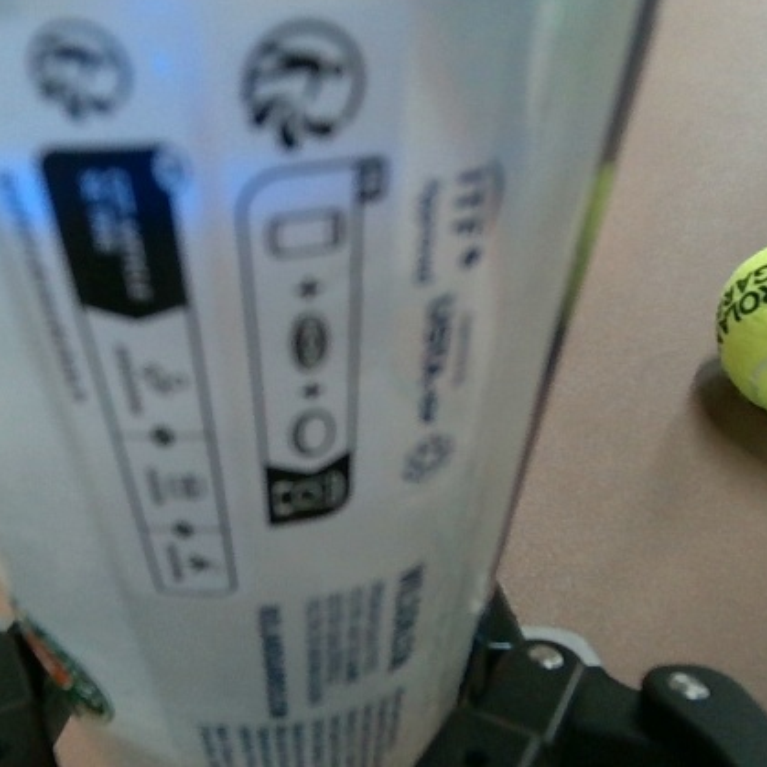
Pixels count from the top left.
<question>Report fingertip-to-can seen at (x=266, y=346) range.</question>
<answer>126 mm</answer>
